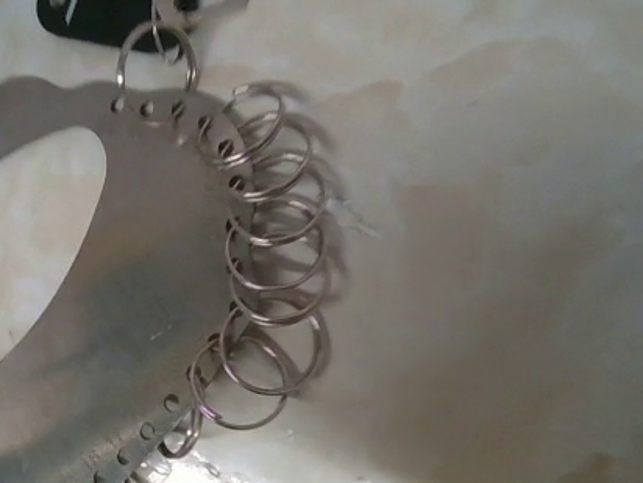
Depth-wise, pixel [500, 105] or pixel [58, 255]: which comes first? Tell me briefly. Pixel [500, 105] is closer.
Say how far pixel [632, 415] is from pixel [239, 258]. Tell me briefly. I'd say 9.0 cm.
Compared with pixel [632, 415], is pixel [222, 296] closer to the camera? no
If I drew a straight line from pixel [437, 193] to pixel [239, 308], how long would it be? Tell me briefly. approx 5.3 cm
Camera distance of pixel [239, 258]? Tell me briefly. The depth is 15.0 cm.
